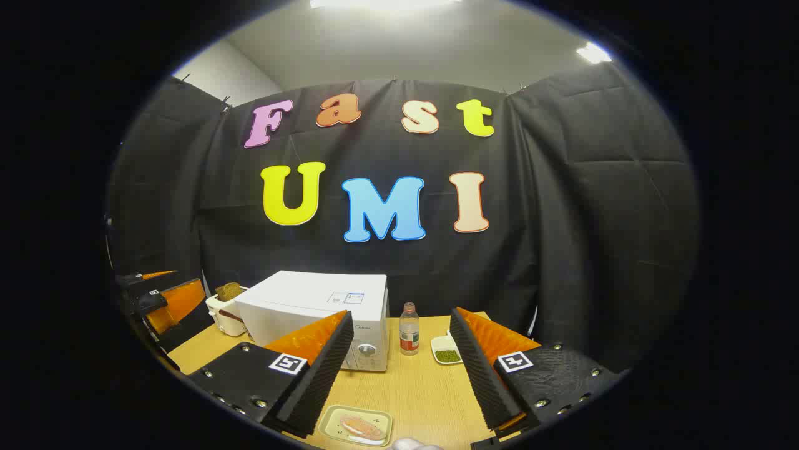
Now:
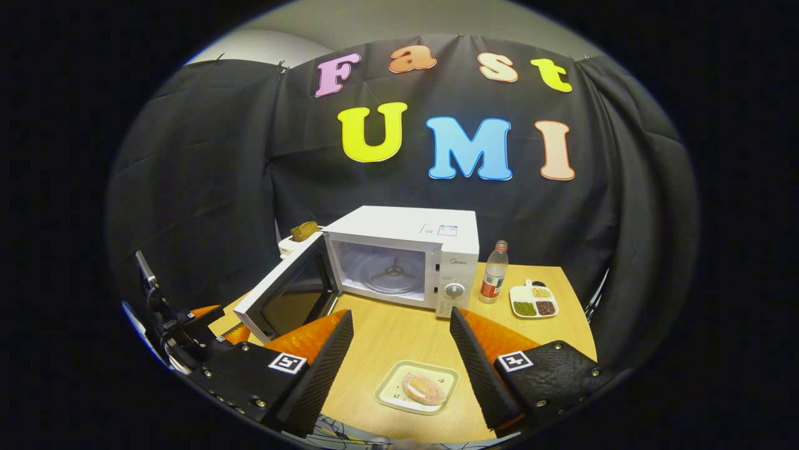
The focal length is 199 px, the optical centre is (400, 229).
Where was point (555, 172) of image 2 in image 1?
[468, 225]
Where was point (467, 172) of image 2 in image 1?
[380, 235]
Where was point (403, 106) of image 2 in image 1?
[321, 166]
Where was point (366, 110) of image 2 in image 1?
[287, 169]
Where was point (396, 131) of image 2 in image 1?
[313, 193]
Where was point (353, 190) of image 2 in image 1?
[275, 251]
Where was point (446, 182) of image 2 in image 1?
[361, 244]
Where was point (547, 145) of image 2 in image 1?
[461, 199]
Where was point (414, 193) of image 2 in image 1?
[332, 256]
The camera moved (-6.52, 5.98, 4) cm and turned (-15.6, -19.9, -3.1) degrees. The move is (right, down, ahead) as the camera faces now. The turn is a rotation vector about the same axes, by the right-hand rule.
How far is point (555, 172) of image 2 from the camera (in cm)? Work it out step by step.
Match in image 1: (468, 225)
Lens distortion: too large to triangulate
Depth ≈ 60.4 cm
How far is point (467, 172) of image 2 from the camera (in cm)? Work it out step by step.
Match in image 1: (380, 235)
Lens distortion: too large to triangulate
Depth ≈ 74.4 cm
